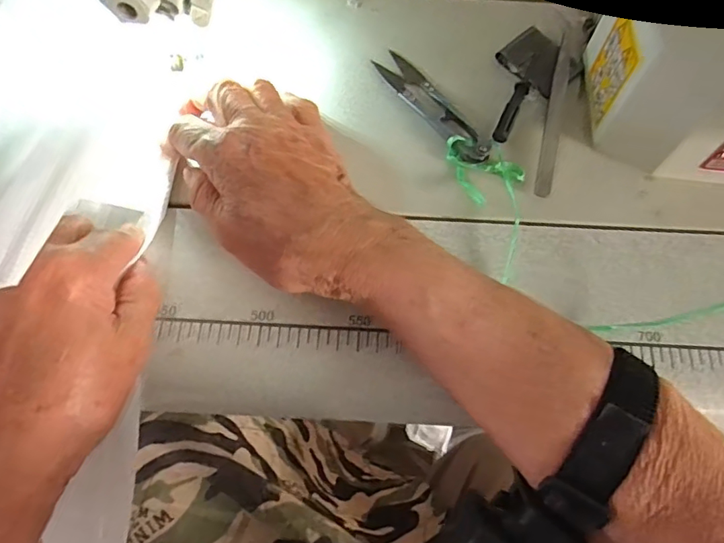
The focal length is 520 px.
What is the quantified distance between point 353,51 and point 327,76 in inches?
1.04

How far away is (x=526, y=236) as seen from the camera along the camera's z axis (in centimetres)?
28.9

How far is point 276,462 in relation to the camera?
1.587 ft

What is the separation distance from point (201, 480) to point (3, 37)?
0.33 meters

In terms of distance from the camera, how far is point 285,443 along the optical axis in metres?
0.53

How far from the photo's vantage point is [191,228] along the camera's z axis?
291 millimetres

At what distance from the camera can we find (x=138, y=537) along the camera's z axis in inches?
15.80

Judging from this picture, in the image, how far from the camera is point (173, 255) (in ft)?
0.93

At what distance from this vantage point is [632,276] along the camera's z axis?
0.921ft

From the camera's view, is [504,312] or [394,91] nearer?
[504,312]

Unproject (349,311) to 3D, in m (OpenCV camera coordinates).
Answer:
(-0.006, 0.021, 0.272)

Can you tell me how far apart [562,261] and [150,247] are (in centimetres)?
22.3

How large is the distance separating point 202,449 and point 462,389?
0.28m

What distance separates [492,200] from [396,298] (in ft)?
0.35

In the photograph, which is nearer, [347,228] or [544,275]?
[347,228]

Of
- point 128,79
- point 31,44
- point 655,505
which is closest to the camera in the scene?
point 655,505

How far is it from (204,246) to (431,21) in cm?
21.2

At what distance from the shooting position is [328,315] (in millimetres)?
273

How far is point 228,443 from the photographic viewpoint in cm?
45.8

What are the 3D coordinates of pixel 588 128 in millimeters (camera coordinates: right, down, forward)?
(139, -88, 316)

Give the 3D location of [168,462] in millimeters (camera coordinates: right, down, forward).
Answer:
(-156, 154, 427)

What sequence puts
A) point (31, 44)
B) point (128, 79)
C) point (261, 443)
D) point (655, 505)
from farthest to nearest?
point (261, 443) > point (128, 79) > point (31, 44) > point (655, 505)

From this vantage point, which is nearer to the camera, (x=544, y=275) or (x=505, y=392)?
(x=505, y=392)
